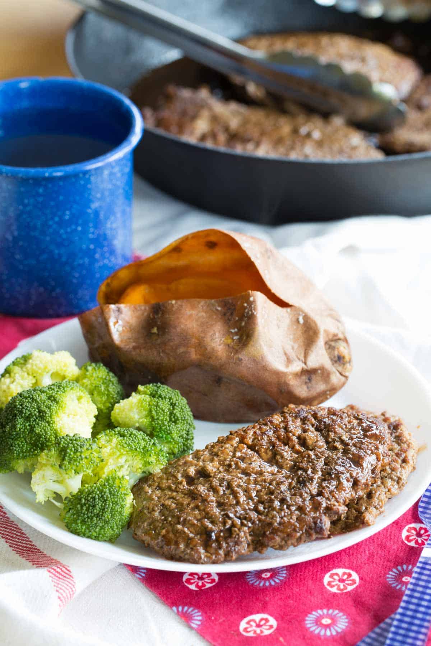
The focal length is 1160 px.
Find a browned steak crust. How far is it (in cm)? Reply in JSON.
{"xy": [272, 484], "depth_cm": 53.8}
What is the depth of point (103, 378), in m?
0.612
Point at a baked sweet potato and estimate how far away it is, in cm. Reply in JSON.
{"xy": [221, 327], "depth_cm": 60.5}
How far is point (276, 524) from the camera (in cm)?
52.2
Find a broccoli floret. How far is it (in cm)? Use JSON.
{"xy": [158, 417], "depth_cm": 58.4}
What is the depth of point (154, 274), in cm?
65.2
